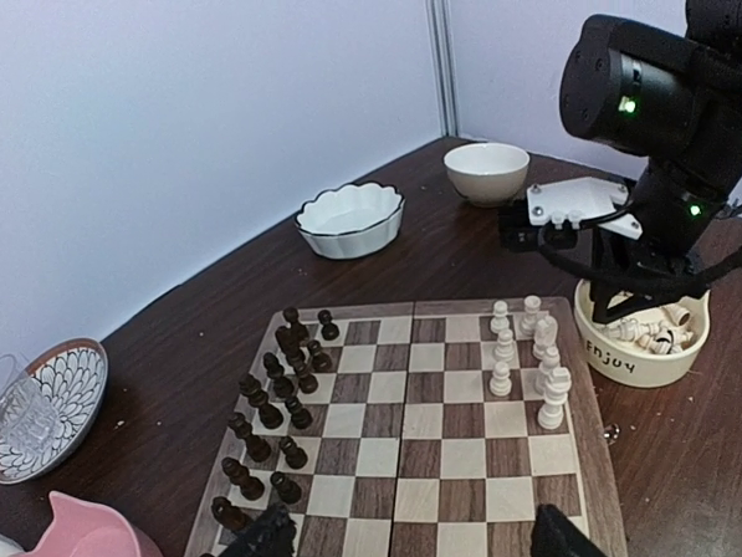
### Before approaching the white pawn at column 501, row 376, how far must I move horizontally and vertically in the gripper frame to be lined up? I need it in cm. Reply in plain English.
To line the gripper up with the white pawn at column 501, row 376 in its own frame, it should move 6.2 cm right and 7.4 cm down.

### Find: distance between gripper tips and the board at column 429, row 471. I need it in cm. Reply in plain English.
The board is located 17.7 cm from the end effector's fingertips.

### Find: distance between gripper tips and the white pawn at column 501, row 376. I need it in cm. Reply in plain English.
The white pawn at column 501, row 376 is located 20.6 cm from the end effector's fingertips.

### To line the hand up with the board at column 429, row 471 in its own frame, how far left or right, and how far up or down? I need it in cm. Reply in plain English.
The sideways and vertical offset from the gripper's axis to the board at column 429, row 471 is 1.0 cm right and 11.8 cm down.

